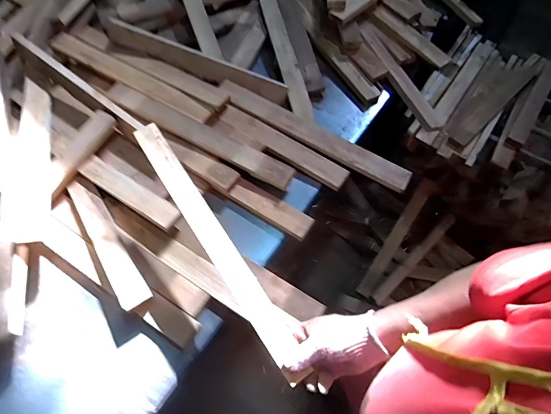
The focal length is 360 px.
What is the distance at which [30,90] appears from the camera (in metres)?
0.90

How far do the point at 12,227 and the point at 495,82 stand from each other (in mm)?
1453

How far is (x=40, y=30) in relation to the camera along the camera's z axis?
3.326 ft

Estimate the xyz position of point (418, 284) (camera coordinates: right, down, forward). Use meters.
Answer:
(0.577, 0.313, 1.460)

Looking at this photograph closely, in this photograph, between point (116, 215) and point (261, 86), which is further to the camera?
point (261, 86)

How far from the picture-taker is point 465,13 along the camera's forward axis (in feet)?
3.77

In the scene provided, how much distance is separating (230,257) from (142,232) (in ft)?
0.89

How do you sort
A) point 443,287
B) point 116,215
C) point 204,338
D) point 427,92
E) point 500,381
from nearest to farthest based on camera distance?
point 500,381 < point 443,287 < point 204,338 < point 116,215 < point 427,92

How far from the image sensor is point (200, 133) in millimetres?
834

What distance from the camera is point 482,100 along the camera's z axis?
1.18m

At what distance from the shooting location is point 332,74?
1.02 meters

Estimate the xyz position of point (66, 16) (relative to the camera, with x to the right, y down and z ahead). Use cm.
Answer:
(-65.5, -59.7, 113.0)

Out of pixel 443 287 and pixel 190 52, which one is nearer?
pixel 443 287

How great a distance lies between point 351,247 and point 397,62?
80.3 centimetres

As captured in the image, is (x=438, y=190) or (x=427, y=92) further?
(x=438, y=190)

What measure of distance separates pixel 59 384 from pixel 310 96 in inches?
32.73

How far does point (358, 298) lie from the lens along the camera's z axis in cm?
142.6

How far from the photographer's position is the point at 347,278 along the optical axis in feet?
4.91

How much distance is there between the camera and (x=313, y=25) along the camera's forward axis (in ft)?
3.51

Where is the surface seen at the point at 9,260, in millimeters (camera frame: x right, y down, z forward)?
(-485, 98, 658)

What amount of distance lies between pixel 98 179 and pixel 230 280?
0.41m

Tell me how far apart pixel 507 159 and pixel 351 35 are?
23.74 inches

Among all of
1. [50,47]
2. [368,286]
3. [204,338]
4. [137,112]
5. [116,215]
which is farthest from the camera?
[368,286]
